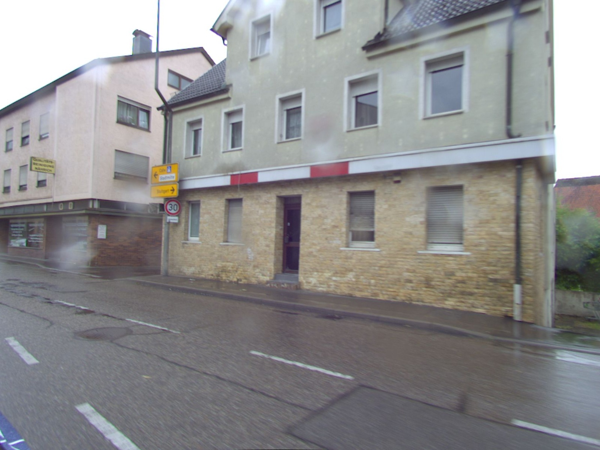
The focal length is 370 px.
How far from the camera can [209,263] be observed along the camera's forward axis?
42.2 feet

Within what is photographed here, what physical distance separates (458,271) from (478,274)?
397 mm

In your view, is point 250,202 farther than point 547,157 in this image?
Yes

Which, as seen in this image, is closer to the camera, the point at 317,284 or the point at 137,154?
the point at 317,284

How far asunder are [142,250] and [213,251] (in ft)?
28.4

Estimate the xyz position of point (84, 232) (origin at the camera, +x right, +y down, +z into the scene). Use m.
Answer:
(-10.72, 0.38, 18.13)

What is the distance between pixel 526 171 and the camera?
778 cm

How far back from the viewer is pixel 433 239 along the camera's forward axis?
8.98m

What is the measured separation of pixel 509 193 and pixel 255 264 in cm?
708

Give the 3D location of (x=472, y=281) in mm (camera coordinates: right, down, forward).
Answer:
(3709, 1188, 8269)

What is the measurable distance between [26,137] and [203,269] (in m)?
18.0

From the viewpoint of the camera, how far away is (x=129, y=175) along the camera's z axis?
61.9 feet

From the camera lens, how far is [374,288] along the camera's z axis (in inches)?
373

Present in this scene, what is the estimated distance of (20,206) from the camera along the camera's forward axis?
22.2 m

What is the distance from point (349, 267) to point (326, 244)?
908 mm

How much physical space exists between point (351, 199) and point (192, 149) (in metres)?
6.96

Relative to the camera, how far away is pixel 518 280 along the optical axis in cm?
780

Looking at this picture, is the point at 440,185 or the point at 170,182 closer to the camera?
the point at 440,185

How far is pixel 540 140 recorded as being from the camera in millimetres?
7421

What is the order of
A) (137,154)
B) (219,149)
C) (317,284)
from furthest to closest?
(137,154) → (219,149) → (317,284)

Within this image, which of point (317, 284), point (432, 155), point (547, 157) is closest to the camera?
point (547, 157)

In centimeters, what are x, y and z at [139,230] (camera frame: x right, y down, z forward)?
(-848, 28, 1940)

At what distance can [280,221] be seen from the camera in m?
11.6
